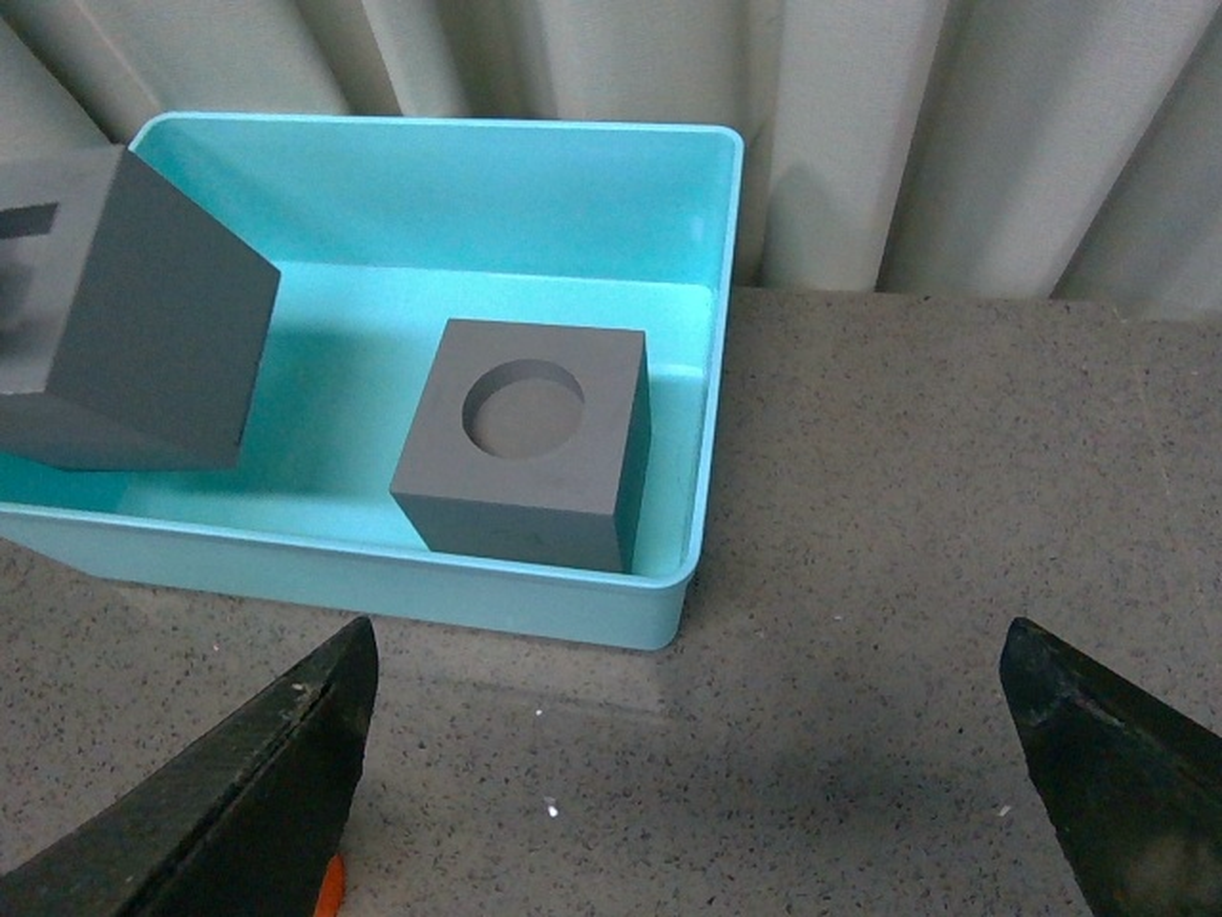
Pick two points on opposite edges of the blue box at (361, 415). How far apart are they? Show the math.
True size: about 24.5 cm
Endpoints: (338, 608), (397, 118)
Size in pixels = sqrt((397 - 338)^2 + (608 - 118)^2) = 494 px
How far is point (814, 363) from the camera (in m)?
0.41
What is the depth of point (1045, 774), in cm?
9.1
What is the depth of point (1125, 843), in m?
0.08
